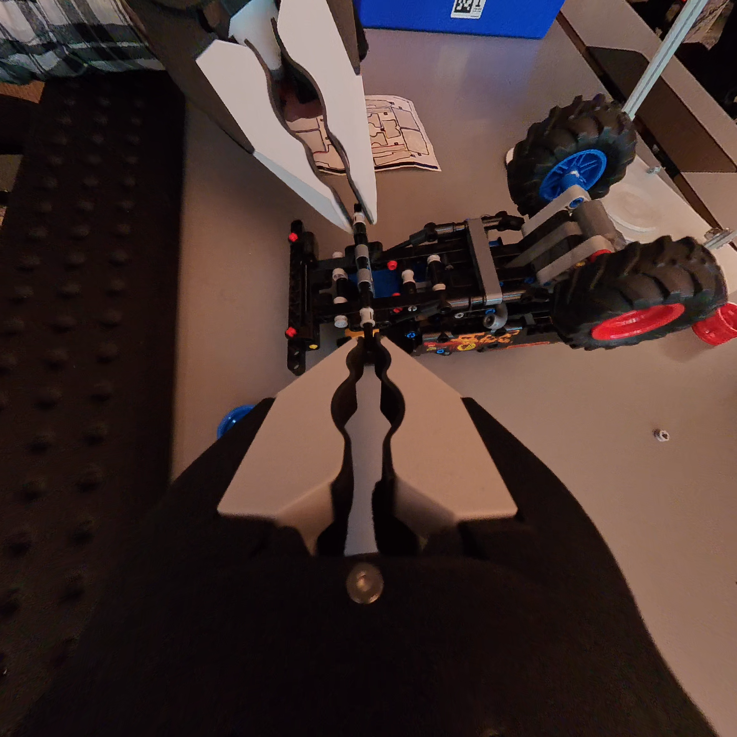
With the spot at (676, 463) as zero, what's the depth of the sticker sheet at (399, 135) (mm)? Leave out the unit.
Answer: 86
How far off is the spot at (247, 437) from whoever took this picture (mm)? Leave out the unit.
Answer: 80
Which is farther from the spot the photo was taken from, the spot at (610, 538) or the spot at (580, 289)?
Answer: spot at (610, 538)
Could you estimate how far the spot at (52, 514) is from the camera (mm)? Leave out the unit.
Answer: 139
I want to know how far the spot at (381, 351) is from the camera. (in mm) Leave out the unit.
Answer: 122
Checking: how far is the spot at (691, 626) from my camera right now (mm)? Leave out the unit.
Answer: 177
